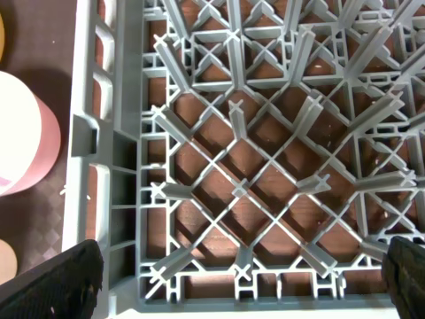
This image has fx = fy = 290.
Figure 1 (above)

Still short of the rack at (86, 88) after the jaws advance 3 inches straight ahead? yes
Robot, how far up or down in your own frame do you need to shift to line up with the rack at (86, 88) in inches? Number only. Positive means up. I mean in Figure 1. 1.3
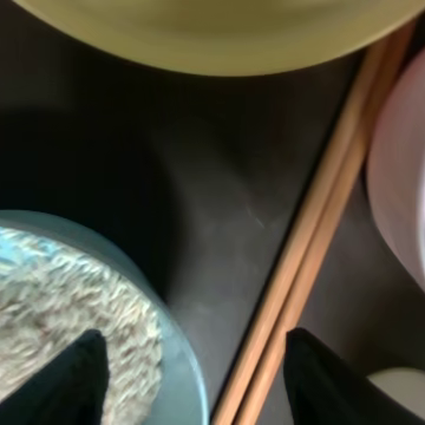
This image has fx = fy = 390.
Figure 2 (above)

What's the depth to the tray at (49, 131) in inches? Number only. 4.8
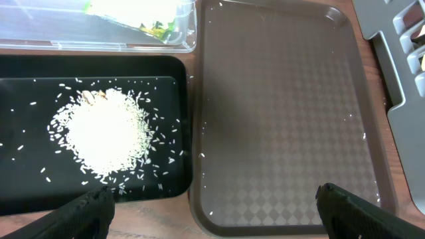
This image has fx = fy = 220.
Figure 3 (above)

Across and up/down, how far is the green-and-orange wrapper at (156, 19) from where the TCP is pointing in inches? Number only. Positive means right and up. [-3.4, 2.6]
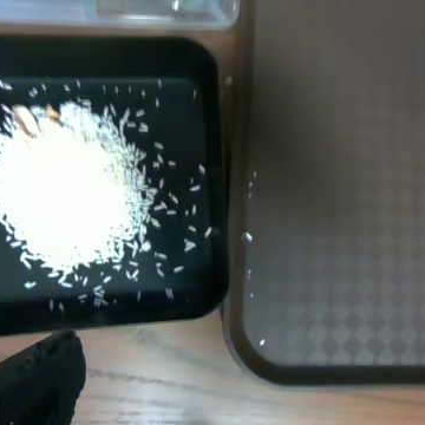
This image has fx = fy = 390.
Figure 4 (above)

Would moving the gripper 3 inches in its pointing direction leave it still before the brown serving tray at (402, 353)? yes
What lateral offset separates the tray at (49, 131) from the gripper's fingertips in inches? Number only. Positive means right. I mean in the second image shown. -1.8
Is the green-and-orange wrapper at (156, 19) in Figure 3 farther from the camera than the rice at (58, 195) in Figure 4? yes
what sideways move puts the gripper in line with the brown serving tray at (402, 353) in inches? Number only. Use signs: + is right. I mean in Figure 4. 4.1
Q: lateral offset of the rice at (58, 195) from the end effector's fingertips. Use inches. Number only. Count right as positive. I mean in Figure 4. -5.6
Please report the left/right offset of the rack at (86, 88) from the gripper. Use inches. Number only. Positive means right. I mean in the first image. -4.1
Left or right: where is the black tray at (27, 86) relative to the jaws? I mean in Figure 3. left
